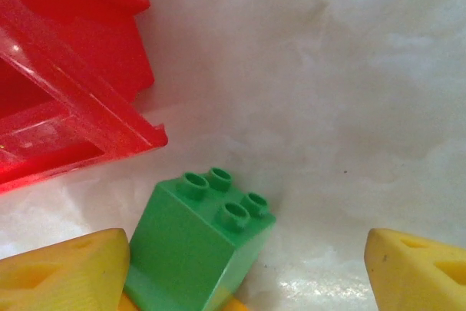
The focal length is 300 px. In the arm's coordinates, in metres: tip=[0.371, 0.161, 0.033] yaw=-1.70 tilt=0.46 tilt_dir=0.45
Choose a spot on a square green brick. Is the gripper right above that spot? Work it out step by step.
Square green brick: pixel (199, 249)
Spot straight below the gripper: (247, 244)
Offset right in the picture ~ -0.010 m
Offset up in the picture ~ 0.003 m
Picture right, in the arm's axes = (cos(yaw), sin(yaw)) = (cos(-1.70), sin(-1.70)) = (-0.129, -0.992)
Picture up, in the arm's axes = (-sin(yaw), cos(yaw)) = (0.992, -0.129)
Move = offset right * picture right + offset up * picture up = -0.010 * (-0.129, -0.992) + 0.003 * (0.992, -0.129) = (0.004, 0.010) m
Target = tip + move = (0.371, 0.161) + (0.004, 0.010) = (0.375, 0.171) m
Length of the move = sqrt(0.004**2 + 0.010**2) = 0.011 m
Lined up (within 0.02 m)? 0.011 < 0.02, so yes
